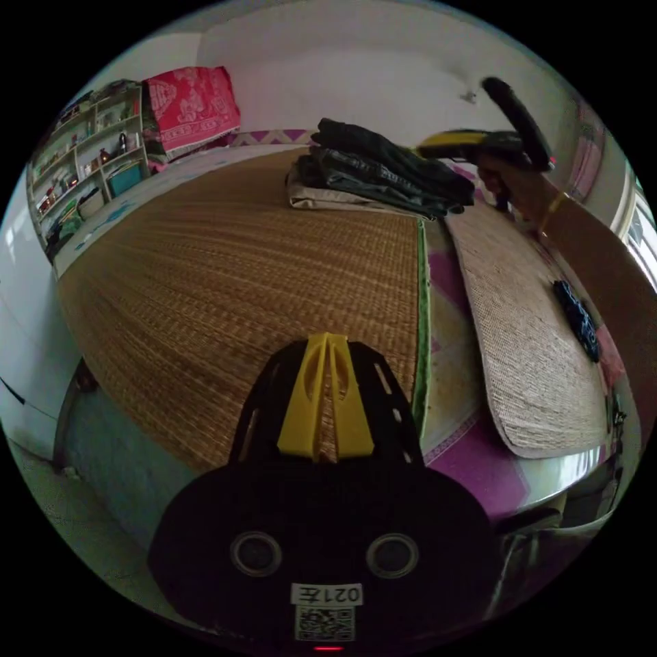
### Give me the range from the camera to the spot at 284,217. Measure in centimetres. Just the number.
32.5

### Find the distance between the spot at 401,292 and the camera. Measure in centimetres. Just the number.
24.9

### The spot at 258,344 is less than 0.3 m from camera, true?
Yes.

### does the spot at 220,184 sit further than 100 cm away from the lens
No.

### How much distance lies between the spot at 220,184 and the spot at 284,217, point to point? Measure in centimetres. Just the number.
41.1

